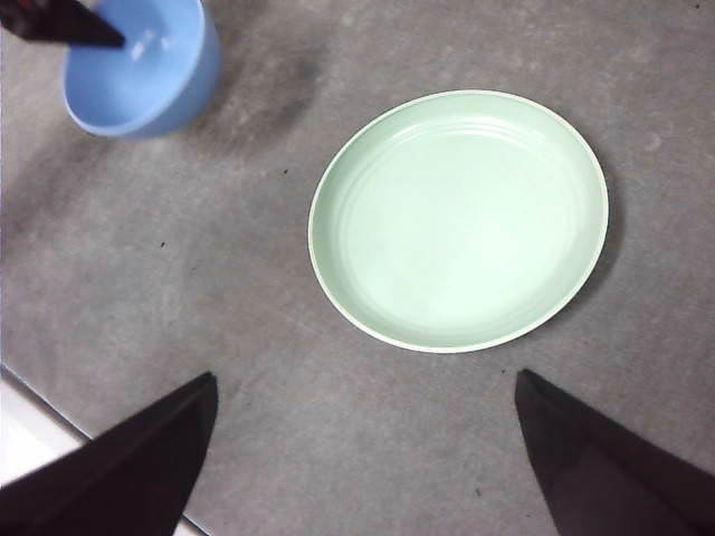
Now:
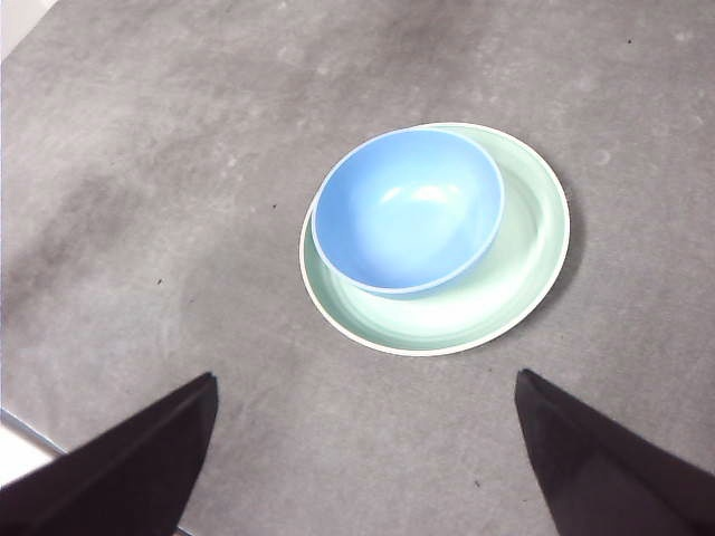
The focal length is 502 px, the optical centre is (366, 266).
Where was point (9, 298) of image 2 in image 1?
[12, 249]
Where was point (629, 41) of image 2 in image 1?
[697, 6]
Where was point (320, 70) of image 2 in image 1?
[345, 20]
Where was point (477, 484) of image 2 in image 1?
[478, 492]
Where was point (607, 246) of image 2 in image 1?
[646, 244]
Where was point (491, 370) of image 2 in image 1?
[504, 371]
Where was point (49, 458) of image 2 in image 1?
[45, 419]
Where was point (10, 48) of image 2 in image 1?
out of view
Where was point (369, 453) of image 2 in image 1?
[367, 448]
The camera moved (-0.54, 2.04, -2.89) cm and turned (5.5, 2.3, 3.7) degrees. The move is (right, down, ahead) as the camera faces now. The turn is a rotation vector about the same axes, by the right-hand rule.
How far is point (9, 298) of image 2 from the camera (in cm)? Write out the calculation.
Match in image 1: (12, 249)
Lens distortion: small
Without the rotation = (12, 249) rotated by (-5.5, -2.3, -3.7) degrees = (-19, 322)
Shift in x = -19 − 9 = -28 px
Pixels from centre = -19 − 366 = -385 px
Depth = (focal length × move right − pixels from centre × move ahead) / shift = (502 × (-0.54) − (-385) × (-2.89)) / (-28) = (-271.08 − 1112.65) / (-28) = -1383.73 / (-28) = 49.4 cm
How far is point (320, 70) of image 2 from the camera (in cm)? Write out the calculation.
Match in image 1: (345, 20)
Lens distortion: small
Without the rotation = (345, 20) rotated by (-5.5, -2.3, -3.7) degrees = (312, 79)
Shift in y = 79 − 70 = 9 px, too small to triangulate
Depth by eye ≈ 53.0 cm
